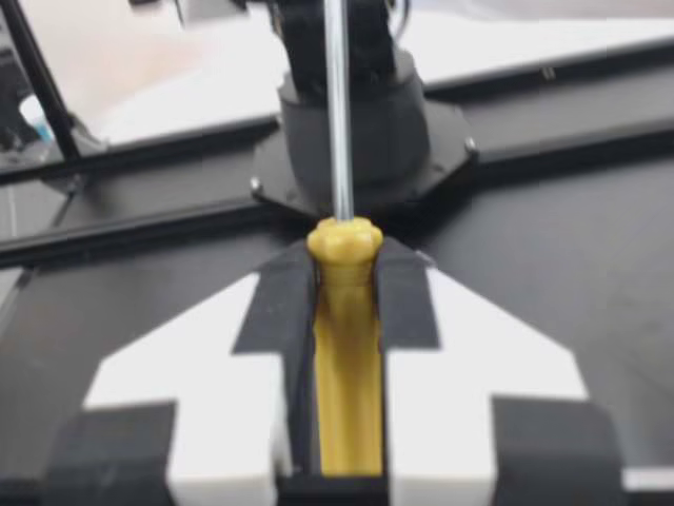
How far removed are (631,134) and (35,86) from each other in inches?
23.24

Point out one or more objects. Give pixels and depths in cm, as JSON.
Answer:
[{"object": "handle", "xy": [348, 359], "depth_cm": 12.8}]

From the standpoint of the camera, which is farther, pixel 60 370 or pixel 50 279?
pixel 50 279

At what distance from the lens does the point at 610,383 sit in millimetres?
386

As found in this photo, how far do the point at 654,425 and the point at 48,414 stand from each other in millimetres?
371

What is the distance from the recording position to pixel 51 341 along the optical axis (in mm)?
513

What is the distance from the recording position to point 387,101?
0.539 meters

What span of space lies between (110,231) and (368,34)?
0.290 meters

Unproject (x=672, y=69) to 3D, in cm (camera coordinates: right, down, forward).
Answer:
(36.1, -20.7, 71.3)

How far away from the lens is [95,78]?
29.10 inches

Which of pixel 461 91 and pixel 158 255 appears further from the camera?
pixel 461 91

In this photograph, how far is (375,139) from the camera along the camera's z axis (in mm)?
549

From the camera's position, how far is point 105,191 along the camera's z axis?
716mm

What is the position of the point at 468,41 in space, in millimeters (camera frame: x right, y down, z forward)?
(156, -258, 780)

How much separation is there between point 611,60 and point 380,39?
13.49 inches

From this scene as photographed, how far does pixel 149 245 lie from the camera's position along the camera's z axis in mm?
605

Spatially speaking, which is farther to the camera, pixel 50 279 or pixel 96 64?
pixel 96 64

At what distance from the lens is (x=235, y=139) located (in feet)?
2.476
